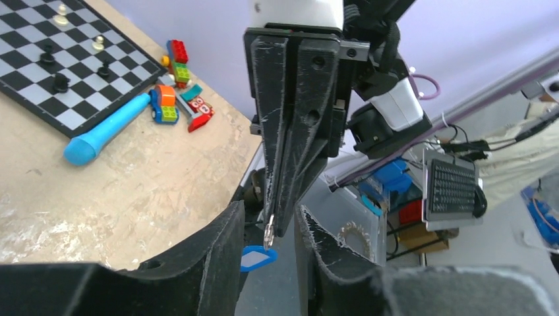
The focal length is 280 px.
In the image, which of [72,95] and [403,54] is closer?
[72,95]

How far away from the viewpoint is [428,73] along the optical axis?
0.697 meters

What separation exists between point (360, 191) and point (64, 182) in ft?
3.060

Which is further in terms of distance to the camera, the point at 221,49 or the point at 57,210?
the point at 221,49

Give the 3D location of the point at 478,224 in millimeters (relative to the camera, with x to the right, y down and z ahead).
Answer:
(623, 205, 900)

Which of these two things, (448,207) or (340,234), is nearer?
(448,207)

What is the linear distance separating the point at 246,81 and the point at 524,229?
2.699 m

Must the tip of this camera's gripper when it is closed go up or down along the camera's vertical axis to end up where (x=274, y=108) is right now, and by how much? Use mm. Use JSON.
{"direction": "up", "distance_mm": 57}

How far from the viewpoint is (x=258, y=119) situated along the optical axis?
9.49 inches

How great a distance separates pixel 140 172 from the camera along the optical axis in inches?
23.78

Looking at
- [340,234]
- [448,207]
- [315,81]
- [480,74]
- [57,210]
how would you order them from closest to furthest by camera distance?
[315,81] → [57,210] → [480,74] → [448,207] → [340,234]

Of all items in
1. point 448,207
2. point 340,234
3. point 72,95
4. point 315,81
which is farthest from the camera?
point 340,234

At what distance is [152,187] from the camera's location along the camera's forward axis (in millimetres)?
605

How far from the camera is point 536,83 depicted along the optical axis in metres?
0.627

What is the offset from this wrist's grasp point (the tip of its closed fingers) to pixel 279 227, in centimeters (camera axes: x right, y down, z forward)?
(0.5, 1.9, 3.6)

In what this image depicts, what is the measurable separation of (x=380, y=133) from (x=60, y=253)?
1.890 feet

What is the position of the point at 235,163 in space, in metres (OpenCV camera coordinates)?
(-0.133, 0.009, 0.783)

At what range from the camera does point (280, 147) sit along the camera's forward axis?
0.605 ft

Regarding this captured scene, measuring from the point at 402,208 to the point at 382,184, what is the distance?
4.053ft

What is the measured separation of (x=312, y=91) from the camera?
0.173m

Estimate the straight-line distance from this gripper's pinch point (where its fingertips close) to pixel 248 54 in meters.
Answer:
0.100

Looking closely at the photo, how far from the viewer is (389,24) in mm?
246

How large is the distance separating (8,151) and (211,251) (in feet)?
1.957

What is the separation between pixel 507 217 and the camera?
2468 mm

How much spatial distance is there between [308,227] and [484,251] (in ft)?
9.786

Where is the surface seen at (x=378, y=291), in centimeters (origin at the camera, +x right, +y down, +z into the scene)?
(1.0, 1.5, 3.1)

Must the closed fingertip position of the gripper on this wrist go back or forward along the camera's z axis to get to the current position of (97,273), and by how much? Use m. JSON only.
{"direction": "back", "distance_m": 0.116}
